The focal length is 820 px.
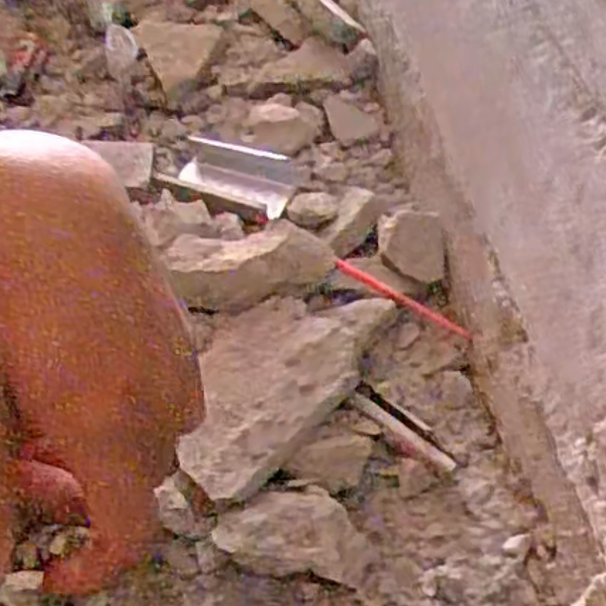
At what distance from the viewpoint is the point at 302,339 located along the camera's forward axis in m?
0.745

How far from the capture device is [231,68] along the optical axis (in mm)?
1066

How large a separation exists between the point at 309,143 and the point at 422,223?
223mm

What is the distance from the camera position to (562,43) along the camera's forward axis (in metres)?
0.543

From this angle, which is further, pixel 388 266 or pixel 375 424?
pixel 388 266

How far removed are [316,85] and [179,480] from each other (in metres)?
0.541

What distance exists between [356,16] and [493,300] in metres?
0.471

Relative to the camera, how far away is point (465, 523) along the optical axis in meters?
0.719

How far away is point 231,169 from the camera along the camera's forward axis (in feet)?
3.102

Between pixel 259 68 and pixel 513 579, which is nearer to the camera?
pixel 513 579

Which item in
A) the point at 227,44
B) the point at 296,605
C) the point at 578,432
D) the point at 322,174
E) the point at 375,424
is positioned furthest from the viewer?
the point at 227,44

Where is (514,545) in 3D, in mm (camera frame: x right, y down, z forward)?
(177, 202, 698)

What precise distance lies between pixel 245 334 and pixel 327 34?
47.0 cm

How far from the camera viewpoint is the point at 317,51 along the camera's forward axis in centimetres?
104.4

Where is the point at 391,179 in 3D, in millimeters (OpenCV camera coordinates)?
(103, -144, 949)

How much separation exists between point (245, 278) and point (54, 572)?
11.95 inches

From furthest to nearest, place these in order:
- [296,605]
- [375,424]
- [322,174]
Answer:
[322,174]
[375,424]
[296,605]

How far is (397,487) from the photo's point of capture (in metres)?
0.730

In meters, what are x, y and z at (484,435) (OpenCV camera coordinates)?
(0.170, 0.123, 0.775)

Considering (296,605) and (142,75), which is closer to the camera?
(296,605)

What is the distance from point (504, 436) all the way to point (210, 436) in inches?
10.13

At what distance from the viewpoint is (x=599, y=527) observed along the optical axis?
0.555 meters

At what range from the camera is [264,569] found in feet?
2.233
